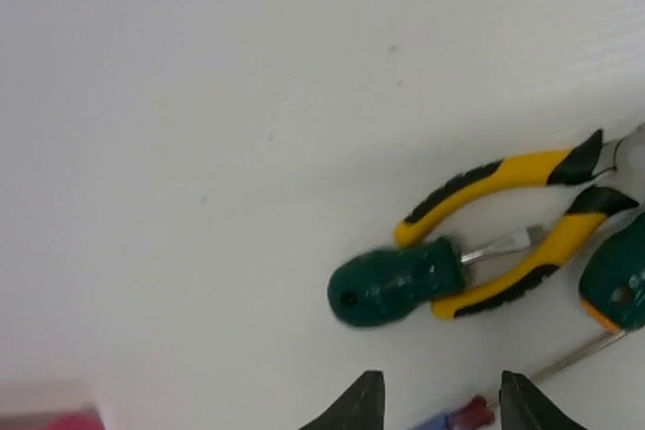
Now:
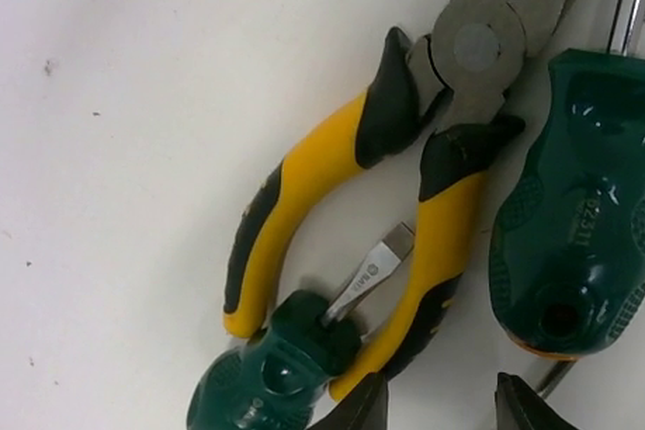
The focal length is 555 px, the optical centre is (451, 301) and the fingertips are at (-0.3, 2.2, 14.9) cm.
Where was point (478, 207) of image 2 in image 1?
[594, 232]
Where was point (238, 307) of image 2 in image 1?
[416, 223]
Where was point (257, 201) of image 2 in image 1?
[473, 172]
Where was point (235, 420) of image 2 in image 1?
[375, 286]
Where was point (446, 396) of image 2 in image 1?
[505, 339]
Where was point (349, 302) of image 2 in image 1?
[485, 254]
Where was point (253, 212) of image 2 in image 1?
[466, 176]
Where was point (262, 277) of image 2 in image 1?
[444, 212]
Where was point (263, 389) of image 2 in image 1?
[408, 276]
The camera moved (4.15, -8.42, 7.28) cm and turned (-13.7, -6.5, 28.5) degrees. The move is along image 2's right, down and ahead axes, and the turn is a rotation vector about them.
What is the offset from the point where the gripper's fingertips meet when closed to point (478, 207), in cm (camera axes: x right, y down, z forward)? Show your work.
In image 1: (594, 232)
Lens distortion: small
Without the rotation = (594, 232) rotated by (13.7, 6.5, -28.5) degrees = (583, 6)
Disparity in y = 6 - 207 = -201 px
Pixels from centre = 6 - 301 = -295 px
Depth = (focal length * move down - pixels from centre * move ahead) / disparity = (555 * (-8.42) - (-295) * 7.28) / (-201) = (-4673.1 - (-2147.6)) / (-201) = -2525.5 / (-201) = 12.6 cm
Right of the camera = (x - centre x) * depth / focal length = (478 - 451) * 12.6 / 555 = 0.6 cm
Down from the camera = (y - centre y) * depth / focal length = (207 - 301) * 12.6 / 555 = -2.1 cm
Offset = (right, down, depth) - fingertips = (0.6, -2.1, 12.6) - (-0.3, 2.2, 14.9) = (0.9, -4.3, -2.3) cm
If I closed now, would that point be between the fingertips? no
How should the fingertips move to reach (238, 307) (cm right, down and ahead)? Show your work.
In image 1: (416, 223)
Lens distortion: small
Without the rotation = (416, 223) rotated by (13.7, 6.5, -28.5) degrees = (408, 99)
Disparity in y = 99 - 307 = -208 px
Pixels from centre = 99 - 301 = -202 px
Depth = (focal length * move down - pixels from centre * move ahead) / disparity = (555 * (-8.42) - (-202) * 7.28) / (-208) = (-4673.1 - (-1470.56)) / (-208) = -3202.54 / (-208) = 15.4 cm
Right of the camera = (x - centre x) * depth / focal length = (238 - 451) * 15.4 / 555 = -5.9 cm
Down from the camera = (y - centre y) * depth / focal length = (307 - 301) * 15.4 / 555 = 0.2 cm
Offset = (right, down, depth) - fingertips = (-5.9, 0.2, 15.4) - (-0.3, 2.2, 14.9) = (-5.6, -2.0, 0.5) cm
If I closed now, would that point be between the fingertips? no
